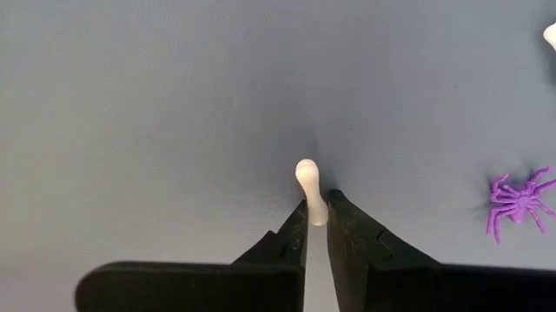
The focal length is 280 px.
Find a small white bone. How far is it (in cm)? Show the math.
Location: (306, 168)
Edges: (303, 159), (320, 226)
Span in pixels = sqrt((320 - 303)^2 + (226 - 159)^2) = 69 px
True span: about 2.3 cm
Depth = focal length * true span / span in pixels = 280 * 2.3 / 69 = 9.3 cm
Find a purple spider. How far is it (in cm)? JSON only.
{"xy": [518, 202], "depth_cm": 10.3}
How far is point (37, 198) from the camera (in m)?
0.10
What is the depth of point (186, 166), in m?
0.09
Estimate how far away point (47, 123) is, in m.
0.09
